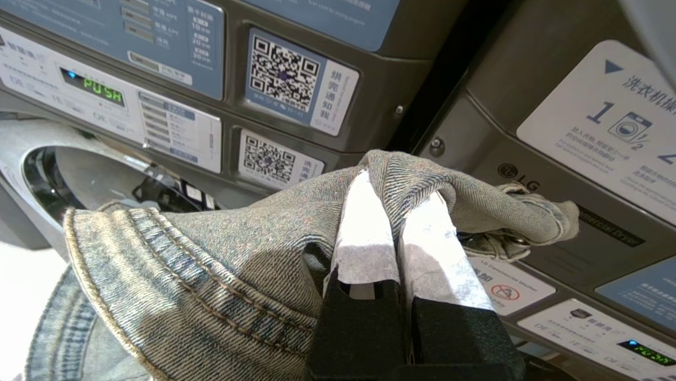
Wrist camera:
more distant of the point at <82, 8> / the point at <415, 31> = The point at <82, 8>.
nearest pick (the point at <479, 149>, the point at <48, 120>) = The point at <479, 149>.
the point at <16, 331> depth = 1140 mm.
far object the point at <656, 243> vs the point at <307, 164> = The point at <307, 164>.
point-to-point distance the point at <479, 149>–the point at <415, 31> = 117 mm.
